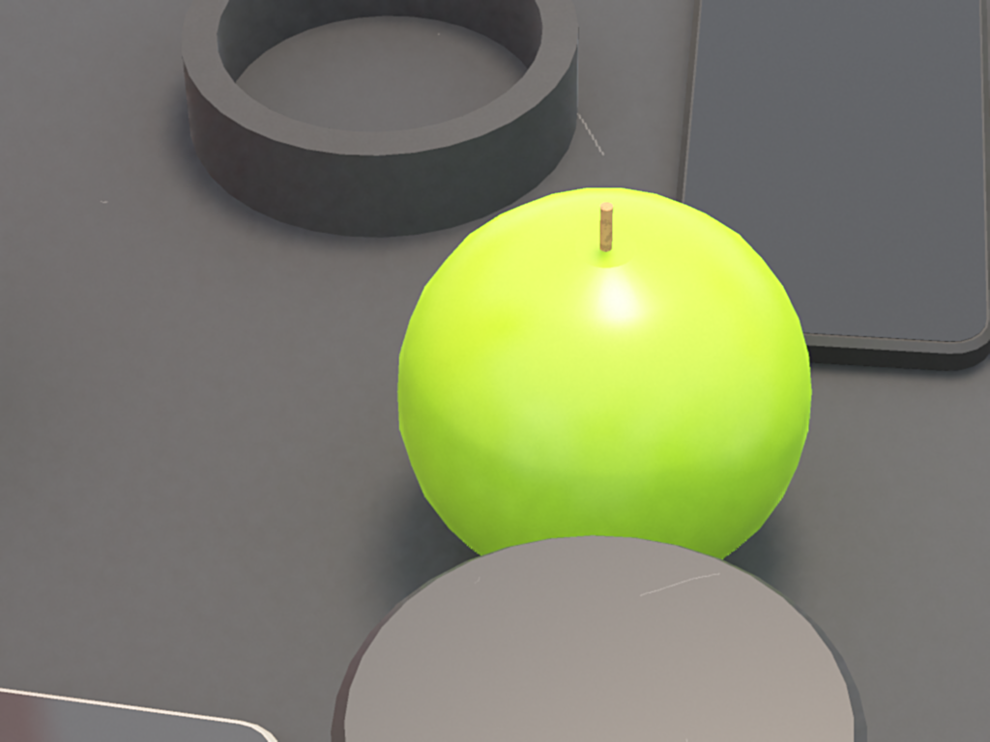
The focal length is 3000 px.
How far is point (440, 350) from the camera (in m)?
0.565
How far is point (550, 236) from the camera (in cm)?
56.8
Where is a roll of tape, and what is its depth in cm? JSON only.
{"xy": [382, 164], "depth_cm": 66.7}
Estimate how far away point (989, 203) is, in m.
0.676
